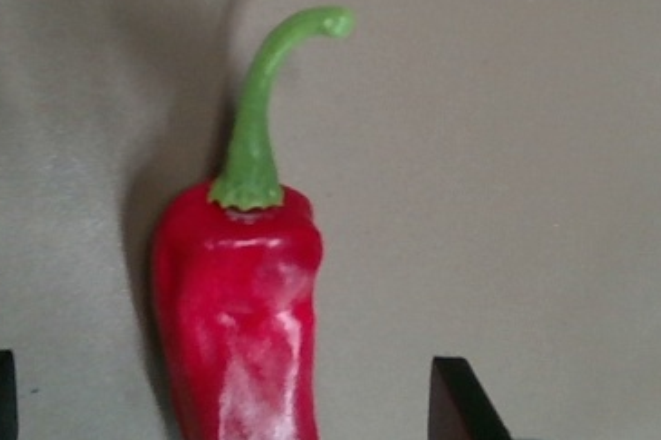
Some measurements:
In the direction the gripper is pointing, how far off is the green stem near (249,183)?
roughly 0.3 in
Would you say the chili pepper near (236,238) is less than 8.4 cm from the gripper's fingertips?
yes
